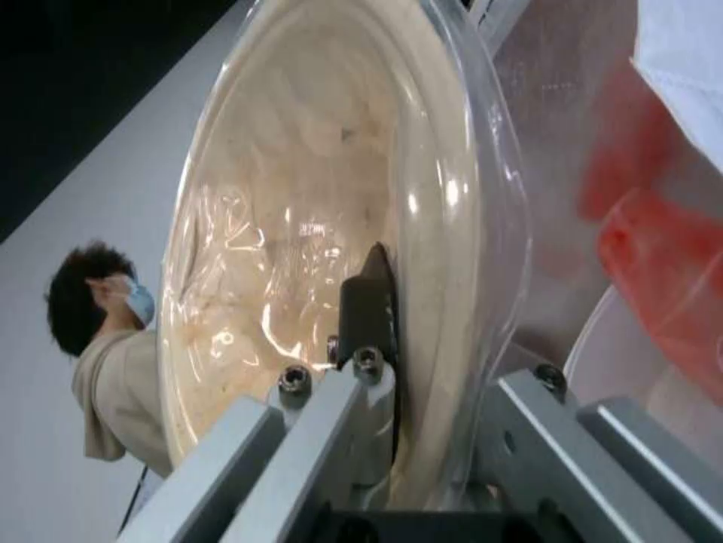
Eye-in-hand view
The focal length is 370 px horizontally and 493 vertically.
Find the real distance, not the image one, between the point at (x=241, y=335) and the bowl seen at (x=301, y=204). approximately 5.9 centimetres
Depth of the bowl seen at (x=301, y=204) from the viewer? approximately 19.1 centimetres
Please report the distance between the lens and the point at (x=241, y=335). approximately 18.7 centimetres
